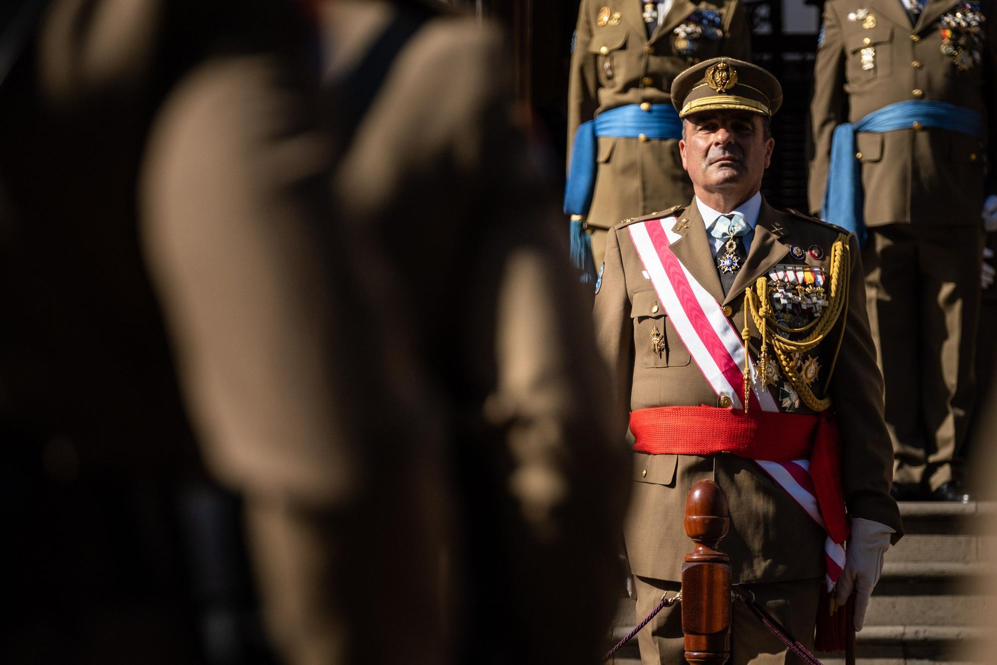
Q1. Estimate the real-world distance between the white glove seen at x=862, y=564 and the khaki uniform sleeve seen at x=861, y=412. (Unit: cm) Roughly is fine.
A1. 28

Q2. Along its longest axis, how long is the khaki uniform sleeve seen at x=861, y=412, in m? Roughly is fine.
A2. 0.56

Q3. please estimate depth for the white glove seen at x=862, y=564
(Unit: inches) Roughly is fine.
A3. 140

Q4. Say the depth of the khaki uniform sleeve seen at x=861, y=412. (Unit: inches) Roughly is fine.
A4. 143

